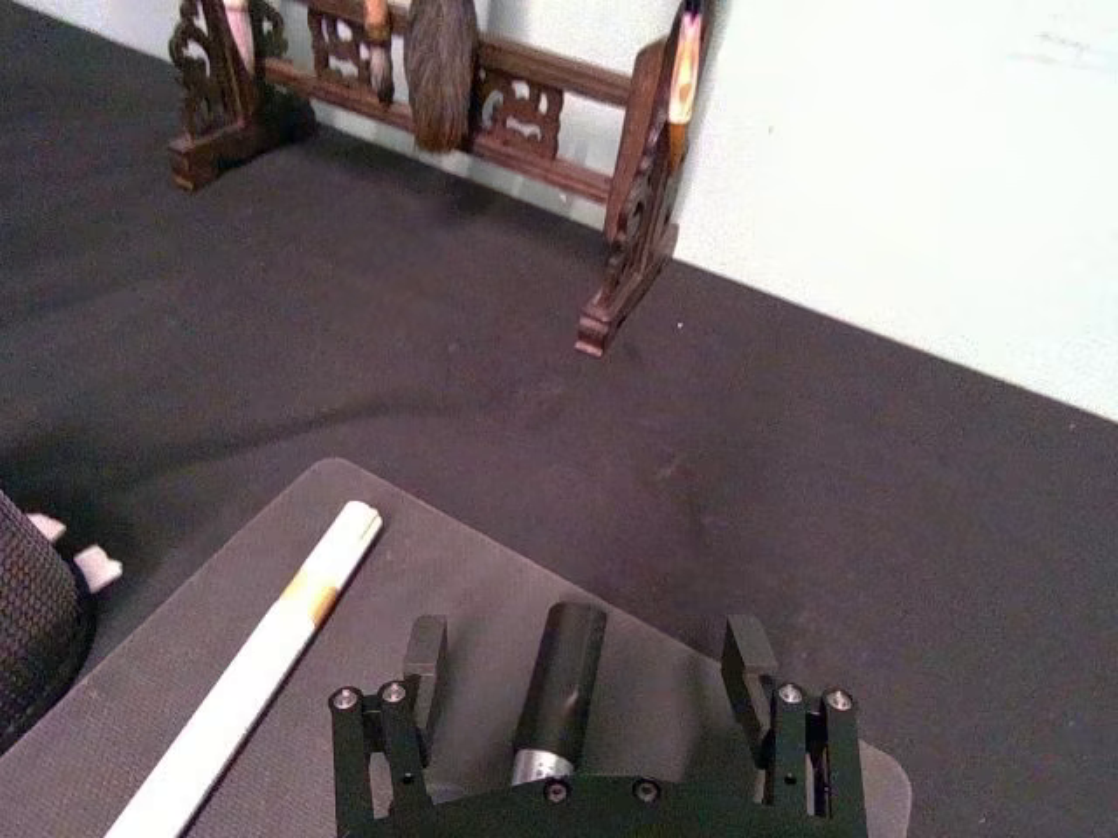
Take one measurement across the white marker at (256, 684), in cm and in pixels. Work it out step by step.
Actual span ~ 1.6 cm
Opposite edges: (229, 664), (273, 696)
Apparent span = sqrt((273 - 229)**2 + (696 - 664)**2) = 54 px
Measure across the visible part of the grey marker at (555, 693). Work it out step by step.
Actual span ~ 1.8 cm
Opposite edges: (528, 689), (590, 700)
Apparent span = sqrt((590 - 528)**2 + (700 - 689)**2) = 63 px
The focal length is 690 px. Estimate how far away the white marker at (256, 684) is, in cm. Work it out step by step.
Distance = focal length * actual span / apparent span = 690 * 1.6 / 54 = 20.4 cm
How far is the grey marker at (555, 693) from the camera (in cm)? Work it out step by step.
Distance = focal length * actual span / apparent span = 690 * 1.8 / 63 = 19.7 cm
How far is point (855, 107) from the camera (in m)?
0.295
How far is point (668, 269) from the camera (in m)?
0.376
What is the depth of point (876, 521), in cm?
27.2
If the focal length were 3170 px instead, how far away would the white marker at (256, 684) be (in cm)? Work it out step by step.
Distance = focal length * actual span / apparent span = 3170 * 1.6 / 54 = 93.9 cm
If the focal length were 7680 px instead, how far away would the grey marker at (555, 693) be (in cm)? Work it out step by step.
Distance = focal length * actual span / apparent span = 7680 * 1.8 / 63 = 219.4 cm
